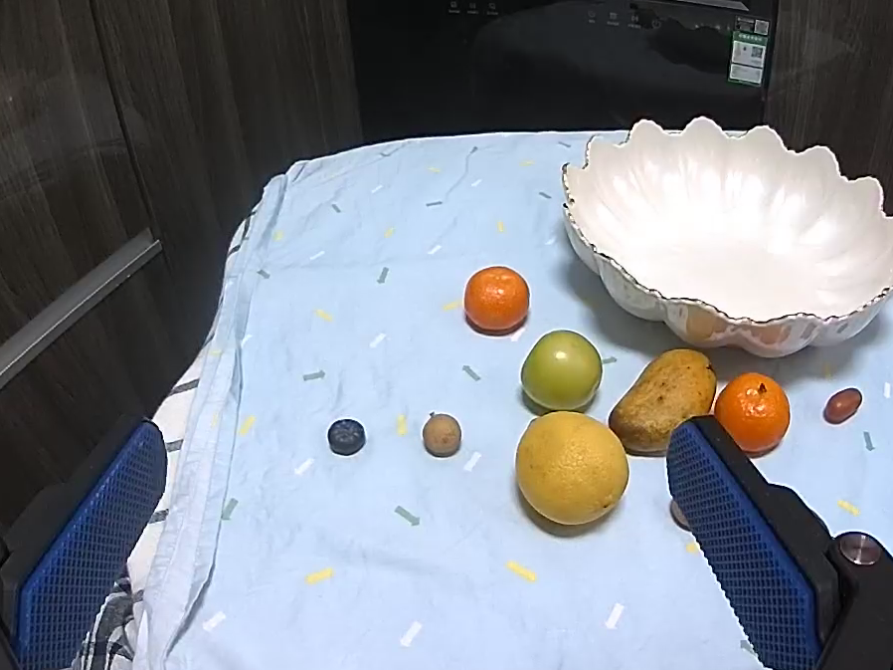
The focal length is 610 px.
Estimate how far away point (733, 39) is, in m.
0.64
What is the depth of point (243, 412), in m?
0.36
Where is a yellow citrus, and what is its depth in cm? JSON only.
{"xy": [571, 468], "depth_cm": 26.7}
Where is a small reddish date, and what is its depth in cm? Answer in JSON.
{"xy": [842, 406], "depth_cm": 30.5}
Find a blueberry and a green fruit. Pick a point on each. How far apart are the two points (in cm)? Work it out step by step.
Blueberry: at (346, 435), depth ≈ 33.7 cm
Green fruit: at (559, 370), depth ≈ 33.6 cm
Gap across the image ≈ 12.7 cm
Depth gap = 33.7 - 33.6 = 0.1 cm
Total distance = √(gap across the image² + depth gap²) = √(12.7² + 0.1²) = 12.7 cm
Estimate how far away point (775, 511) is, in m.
0.07
